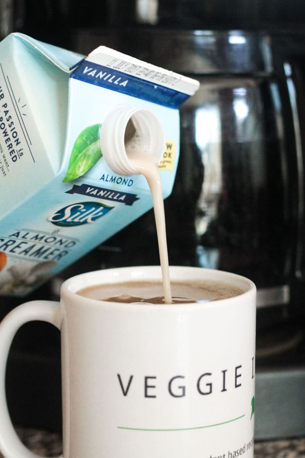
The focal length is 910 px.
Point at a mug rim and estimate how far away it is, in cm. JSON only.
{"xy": [156, 273], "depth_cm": 39.9}
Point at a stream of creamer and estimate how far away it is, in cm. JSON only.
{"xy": [158, 203], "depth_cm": 38.0}
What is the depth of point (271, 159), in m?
0.447
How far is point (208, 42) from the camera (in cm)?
43.2
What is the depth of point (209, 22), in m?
0.434
